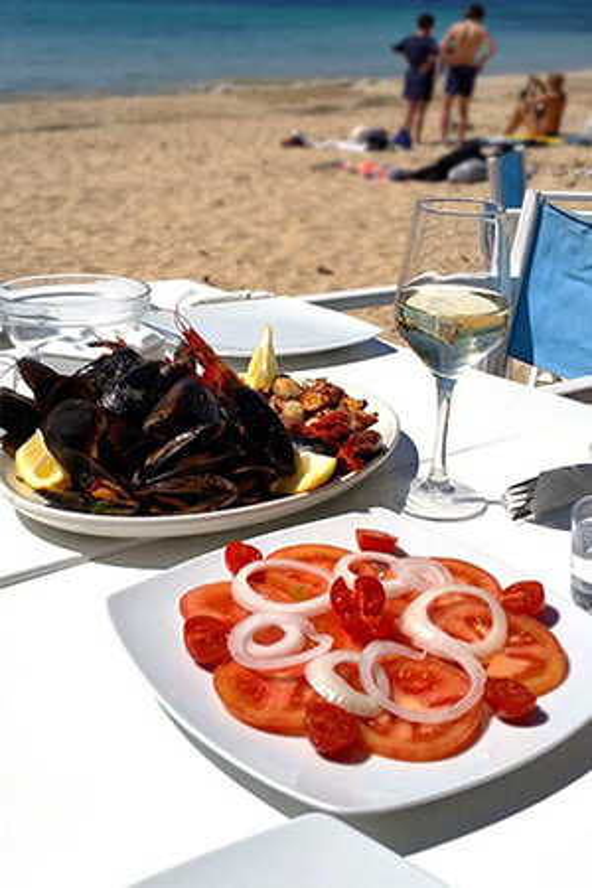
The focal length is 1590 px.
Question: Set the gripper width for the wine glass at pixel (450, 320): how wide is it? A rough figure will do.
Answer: The true width of the wine glass at pixel (450, 320) is 71 mm.

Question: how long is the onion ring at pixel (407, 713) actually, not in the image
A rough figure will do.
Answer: The estimate for the length of the onion ring at pixel (407, 713) is 61 mm.

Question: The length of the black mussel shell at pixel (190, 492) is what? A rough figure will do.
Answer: The length of the black mussel shell at pixel (190, 492) is about 62 mm.

